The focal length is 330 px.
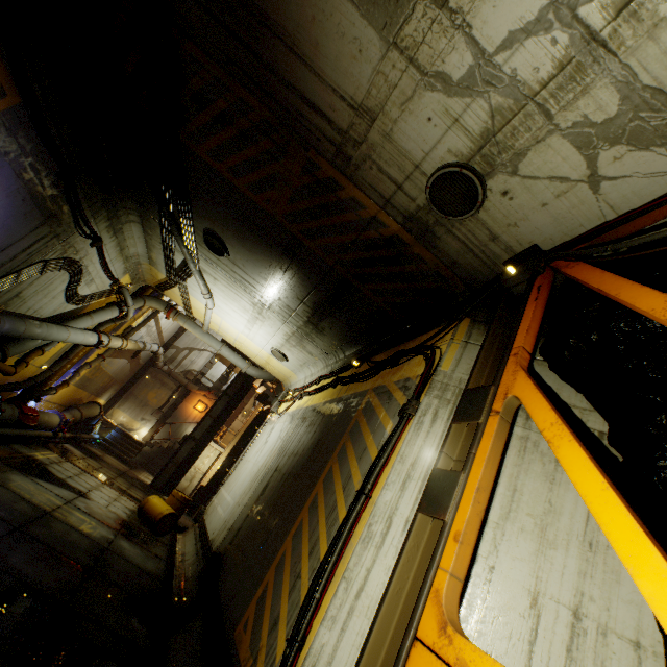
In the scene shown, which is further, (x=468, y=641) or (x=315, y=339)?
(x=315, y=339)

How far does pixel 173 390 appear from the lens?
82.6 feet

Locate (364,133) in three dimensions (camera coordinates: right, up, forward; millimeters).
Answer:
(438, 2843, 4750)

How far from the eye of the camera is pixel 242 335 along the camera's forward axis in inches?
554

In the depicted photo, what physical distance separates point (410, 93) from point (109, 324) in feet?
48.4

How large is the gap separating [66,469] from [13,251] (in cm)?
736

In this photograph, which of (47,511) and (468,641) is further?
(47,511)

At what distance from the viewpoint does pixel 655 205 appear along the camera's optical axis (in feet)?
11.3

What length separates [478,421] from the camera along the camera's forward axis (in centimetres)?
349

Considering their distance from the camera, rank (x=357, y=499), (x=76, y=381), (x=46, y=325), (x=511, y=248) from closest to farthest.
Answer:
(x=357, y=499)
(x=511, y=248)
(x=46, y=325)
(x=76, y=381)

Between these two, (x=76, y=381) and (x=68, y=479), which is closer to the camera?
(x=68, y=479)

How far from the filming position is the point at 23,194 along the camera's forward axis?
705cm

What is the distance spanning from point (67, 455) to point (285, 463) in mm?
10075

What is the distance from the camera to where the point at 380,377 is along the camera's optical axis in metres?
6.78

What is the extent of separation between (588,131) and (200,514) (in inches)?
603

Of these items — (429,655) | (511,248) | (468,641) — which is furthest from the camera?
(511,248)

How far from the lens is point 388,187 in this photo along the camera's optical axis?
5199 millimetres

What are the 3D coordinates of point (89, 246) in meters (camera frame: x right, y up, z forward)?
(-7.37, 2.63, 10.06)

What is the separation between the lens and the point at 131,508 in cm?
1173

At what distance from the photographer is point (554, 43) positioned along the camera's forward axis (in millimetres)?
3141

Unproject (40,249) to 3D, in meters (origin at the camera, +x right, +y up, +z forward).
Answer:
(-7.47, 2.14, 8.49)

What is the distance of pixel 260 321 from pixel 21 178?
692 cm

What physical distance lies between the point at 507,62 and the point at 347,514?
5.44 metres
